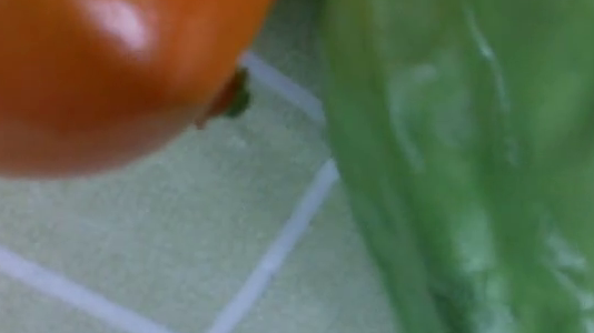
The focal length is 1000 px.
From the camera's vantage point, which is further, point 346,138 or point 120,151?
point 346,138

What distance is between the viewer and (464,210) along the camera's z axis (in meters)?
0.106

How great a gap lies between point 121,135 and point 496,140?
0.039 metres

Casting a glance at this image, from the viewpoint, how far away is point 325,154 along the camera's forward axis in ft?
0.460

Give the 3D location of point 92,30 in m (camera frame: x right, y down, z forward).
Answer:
(-0.015, -0.010, 0.077)

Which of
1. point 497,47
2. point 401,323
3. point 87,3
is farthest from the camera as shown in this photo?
point 401,323

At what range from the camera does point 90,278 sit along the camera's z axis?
5.34 inches

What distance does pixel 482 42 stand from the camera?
0.100m

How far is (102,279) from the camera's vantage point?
136 mm

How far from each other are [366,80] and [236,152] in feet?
0.110

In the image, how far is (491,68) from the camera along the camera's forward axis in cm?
10.0

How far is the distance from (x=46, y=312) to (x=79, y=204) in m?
0.016

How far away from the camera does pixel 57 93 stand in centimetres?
8.0

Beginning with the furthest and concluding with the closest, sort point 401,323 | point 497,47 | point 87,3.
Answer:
point 401,323, point 497,47, point 87,3

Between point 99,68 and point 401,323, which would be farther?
point 401,323

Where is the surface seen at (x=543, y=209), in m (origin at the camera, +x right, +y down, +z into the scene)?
(0.026, 0.004, 0.103)

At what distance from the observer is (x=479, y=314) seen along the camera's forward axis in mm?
110

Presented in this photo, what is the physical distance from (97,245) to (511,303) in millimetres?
56

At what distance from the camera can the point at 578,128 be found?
0.101m

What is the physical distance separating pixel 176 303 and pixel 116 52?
0.222 feet

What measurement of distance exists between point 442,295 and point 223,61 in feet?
0.135

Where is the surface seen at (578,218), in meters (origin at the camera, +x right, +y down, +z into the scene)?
(0.029, 0.005, 0.103)
